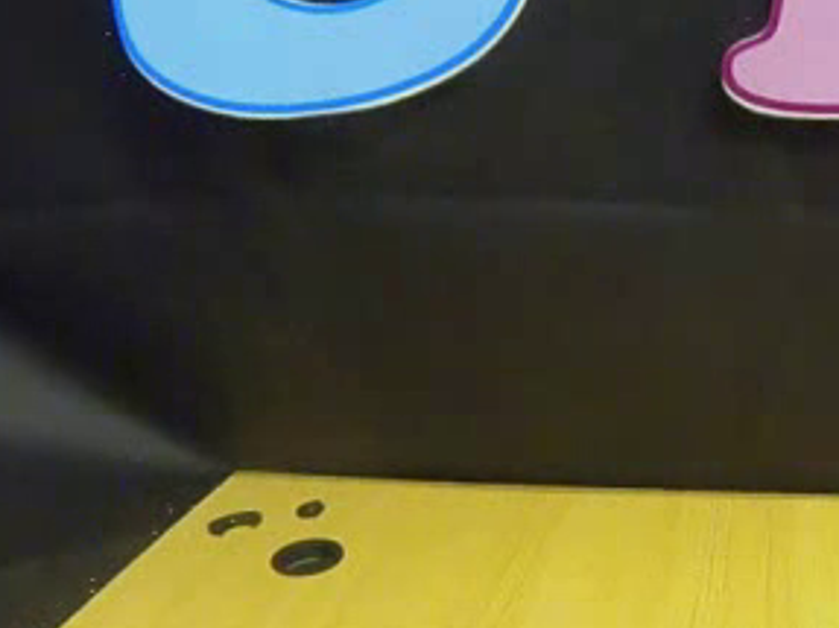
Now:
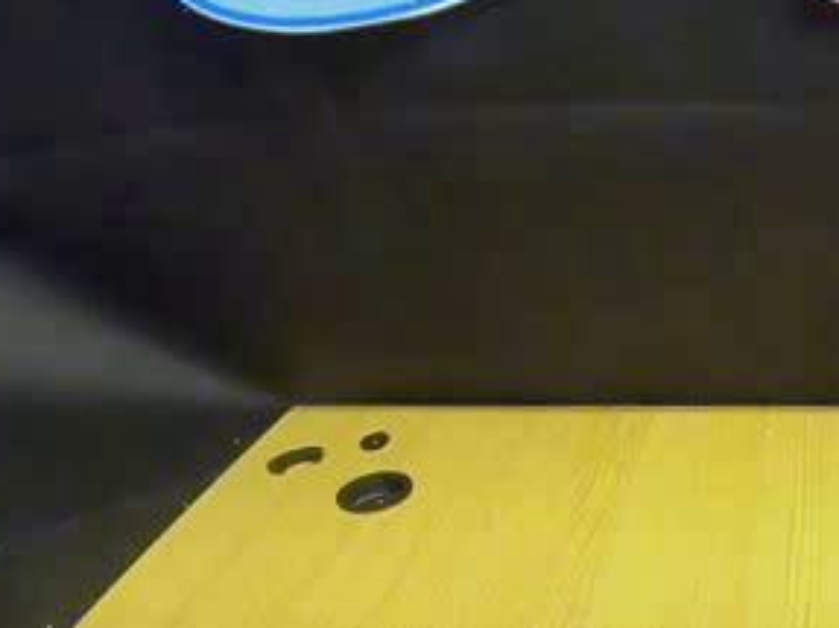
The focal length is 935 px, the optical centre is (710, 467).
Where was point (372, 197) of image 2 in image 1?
[315, 277]
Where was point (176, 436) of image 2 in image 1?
[124, 494]
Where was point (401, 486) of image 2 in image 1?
[333, 552]
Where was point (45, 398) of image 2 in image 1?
[0, 449]
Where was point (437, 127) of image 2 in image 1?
[377, 214]
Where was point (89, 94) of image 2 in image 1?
[58, 162]
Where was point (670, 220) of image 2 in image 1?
[590, 310]
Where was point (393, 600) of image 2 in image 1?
out of view
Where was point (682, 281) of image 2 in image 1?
[600, 368]
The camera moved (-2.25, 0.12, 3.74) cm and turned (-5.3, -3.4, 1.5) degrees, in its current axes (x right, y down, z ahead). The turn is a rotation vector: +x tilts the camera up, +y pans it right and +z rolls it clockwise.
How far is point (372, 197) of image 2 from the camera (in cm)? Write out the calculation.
Same point in image 1: (315, 277)
Lens distortion: too large to triangulate
Depth by eye ~ 55.4 cm
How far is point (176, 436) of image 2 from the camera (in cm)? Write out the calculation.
Same point in image 1: (124, 494)
Lens distortion: too large to triangulate
Depth by eye ~ 67.8 cm
